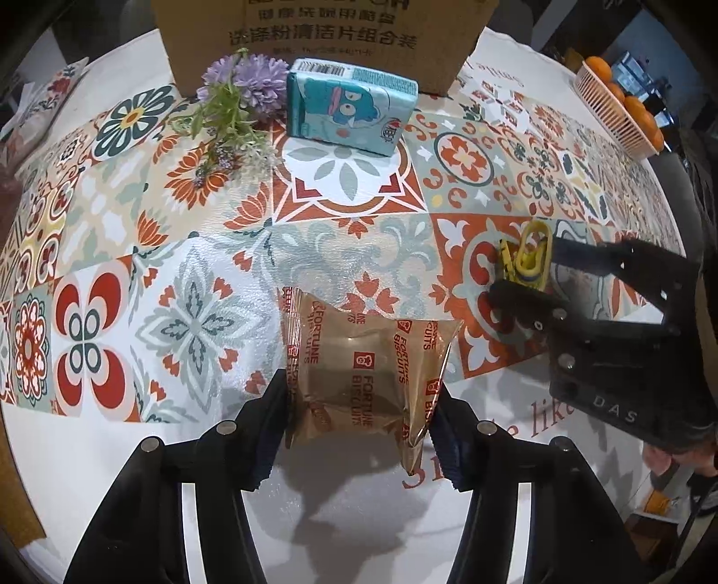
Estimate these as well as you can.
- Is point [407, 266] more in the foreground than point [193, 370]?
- No.
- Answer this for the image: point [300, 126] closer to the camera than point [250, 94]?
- No.
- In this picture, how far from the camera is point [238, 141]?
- 12.6 centimetres.
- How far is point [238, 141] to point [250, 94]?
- 3.1 centimetres.
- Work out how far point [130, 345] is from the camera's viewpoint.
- 11.7 centimetres.
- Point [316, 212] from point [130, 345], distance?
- 13.3 centimetres.
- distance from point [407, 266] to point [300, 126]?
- 10.8 centimetres.
